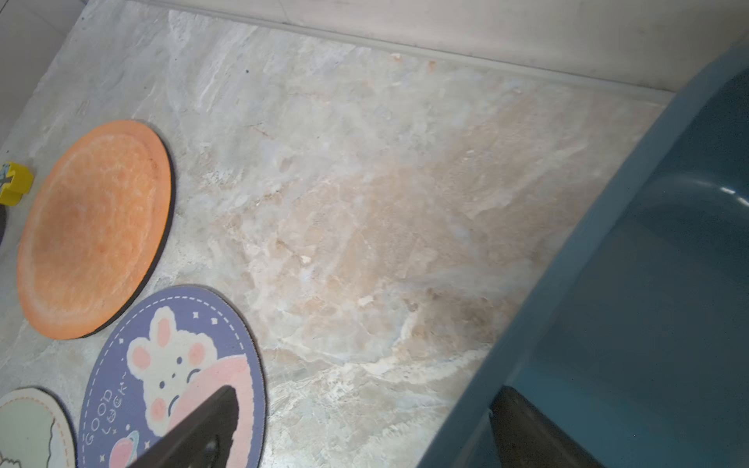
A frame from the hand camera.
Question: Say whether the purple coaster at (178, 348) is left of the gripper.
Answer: yep

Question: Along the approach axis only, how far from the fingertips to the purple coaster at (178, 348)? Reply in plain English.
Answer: Projected onto the approach axis, the distance from the fingertips to the purple coaster at (178, 348) comes to 92 mm.

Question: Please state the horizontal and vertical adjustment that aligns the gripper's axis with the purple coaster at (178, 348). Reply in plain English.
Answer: To line the gripper up with the purple coaster at (178, 348) in its own frame, it should move 154 mm left and 78 mm down.

